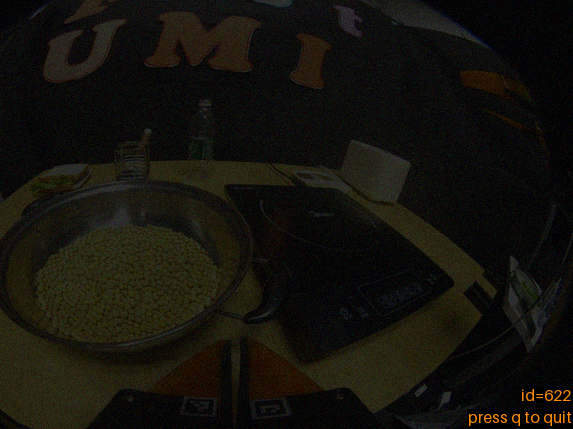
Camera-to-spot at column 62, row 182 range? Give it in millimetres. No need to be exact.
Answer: I'd estimate 320 mm.
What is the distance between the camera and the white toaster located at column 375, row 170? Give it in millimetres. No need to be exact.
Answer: The depth is 613 mm.
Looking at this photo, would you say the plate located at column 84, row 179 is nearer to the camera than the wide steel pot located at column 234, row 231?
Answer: Nope.
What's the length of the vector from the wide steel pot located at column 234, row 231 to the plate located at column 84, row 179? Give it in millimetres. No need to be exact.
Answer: Just about 478 mm.
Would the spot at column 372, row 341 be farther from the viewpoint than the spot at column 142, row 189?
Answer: Nope.
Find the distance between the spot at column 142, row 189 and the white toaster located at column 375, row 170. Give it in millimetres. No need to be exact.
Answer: ~578 mm
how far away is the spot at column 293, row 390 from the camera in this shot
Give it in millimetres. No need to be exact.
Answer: 75 mm, roughly.
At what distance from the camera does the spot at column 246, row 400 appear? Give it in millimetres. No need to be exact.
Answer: Maybe 66 mm.
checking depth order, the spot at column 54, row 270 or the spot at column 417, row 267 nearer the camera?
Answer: the spot at column 54, row 270
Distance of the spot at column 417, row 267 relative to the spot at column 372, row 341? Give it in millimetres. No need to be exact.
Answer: About 147 mm.
